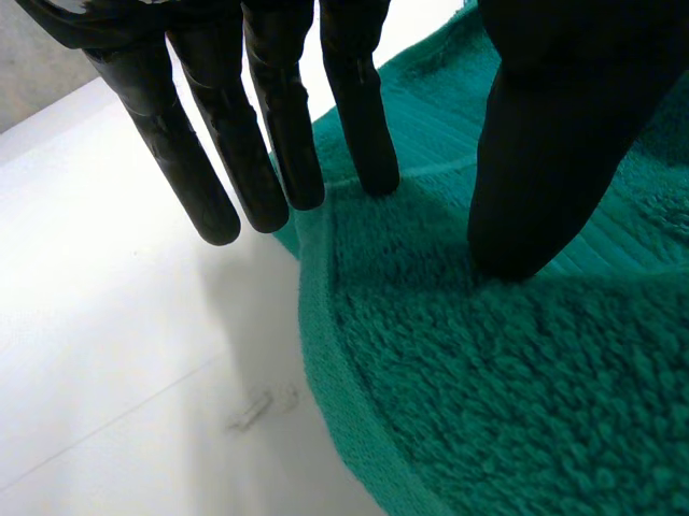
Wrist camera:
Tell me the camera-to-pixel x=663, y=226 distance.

11.8 centimeters

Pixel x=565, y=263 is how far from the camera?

11.9 centimeters

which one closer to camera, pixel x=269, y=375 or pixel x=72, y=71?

pixel x=269, y=375

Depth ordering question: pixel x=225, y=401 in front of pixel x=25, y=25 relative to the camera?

yes

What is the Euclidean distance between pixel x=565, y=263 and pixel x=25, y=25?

63.3 centimeters

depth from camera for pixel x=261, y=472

12.0 centimeters

